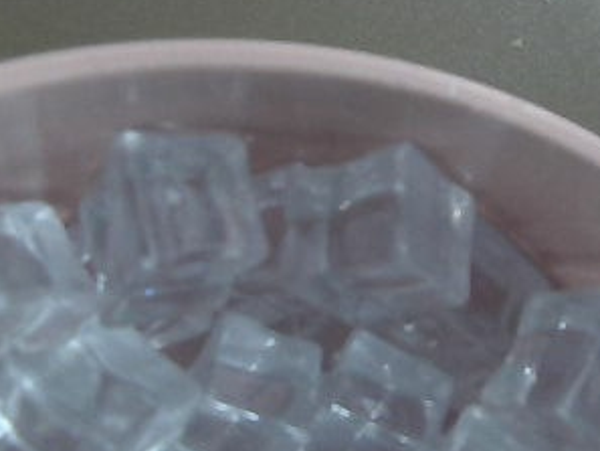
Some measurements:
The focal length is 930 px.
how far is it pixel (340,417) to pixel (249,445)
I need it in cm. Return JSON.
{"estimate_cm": 1.6}
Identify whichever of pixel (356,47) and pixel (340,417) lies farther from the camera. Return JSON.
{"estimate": "pixel (356,47)"}
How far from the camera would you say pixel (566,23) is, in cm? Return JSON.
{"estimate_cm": 21.7}
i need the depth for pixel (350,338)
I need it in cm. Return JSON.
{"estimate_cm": 17.0}
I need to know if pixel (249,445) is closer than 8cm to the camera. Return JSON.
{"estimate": false}
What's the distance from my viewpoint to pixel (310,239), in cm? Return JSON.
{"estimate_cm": 16.9}
